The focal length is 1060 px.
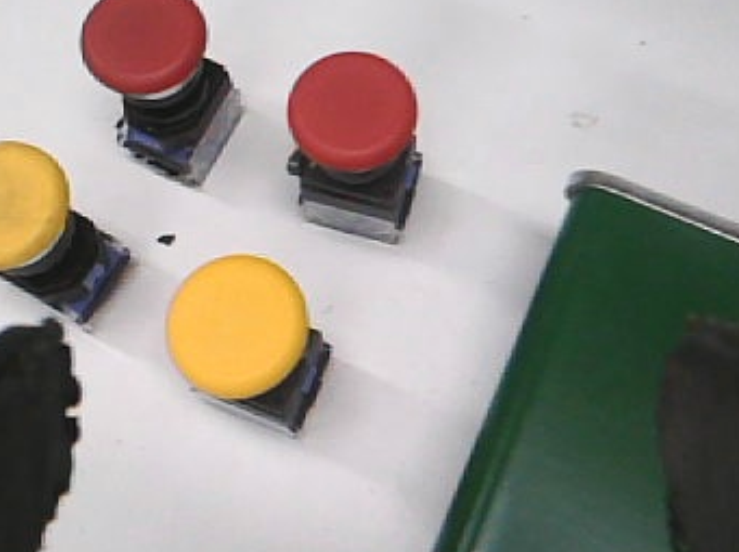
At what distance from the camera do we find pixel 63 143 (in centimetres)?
39.1

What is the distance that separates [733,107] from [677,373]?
31.3 cm

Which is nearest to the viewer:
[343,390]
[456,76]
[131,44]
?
[131,44]

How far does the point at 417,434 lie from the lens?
34.9 centimetres

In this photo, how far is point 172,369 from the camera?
361 millimetres

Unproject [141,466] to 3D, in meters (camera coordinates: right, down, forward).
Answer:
(-0.072, 0.060, 0.348)

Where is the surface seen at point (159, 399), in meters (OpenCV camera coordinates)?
(-0.069, 0.040, 0.356)

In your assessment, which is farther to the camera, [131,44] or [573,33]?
[573,33]

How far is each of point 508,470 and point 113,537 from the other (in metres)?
0.129

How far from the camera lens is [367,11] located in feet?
1.318

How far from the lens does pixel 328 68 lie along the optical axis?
31.5 centimetres

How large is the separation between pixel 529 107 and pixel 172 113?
0.133 metres

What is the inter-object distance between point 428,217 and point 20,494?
0.284 meters

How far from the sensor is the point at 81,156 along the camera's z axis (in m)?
0.390

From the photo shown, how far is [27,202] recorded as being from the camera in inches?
12.03

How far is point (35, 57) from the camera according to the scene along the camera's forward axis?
0.404m

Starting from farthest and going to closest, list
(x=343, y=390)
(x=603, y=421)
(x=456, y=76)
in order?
(x=456, y=76)
(x=343, y=390)
(x=603, y=421)

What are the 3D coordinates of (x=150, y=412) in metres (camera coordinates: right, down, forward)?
(-0.071, 0.044, 0.354)

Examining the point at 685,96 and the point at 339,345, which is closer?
the point at 339,345

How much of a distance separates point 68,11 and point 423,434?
0.705ft

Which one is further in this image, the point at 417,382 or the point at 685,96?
the point at 685,96

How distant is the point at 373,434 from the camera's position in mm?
350

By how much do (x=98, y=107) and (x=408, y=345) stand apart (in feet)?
0.491
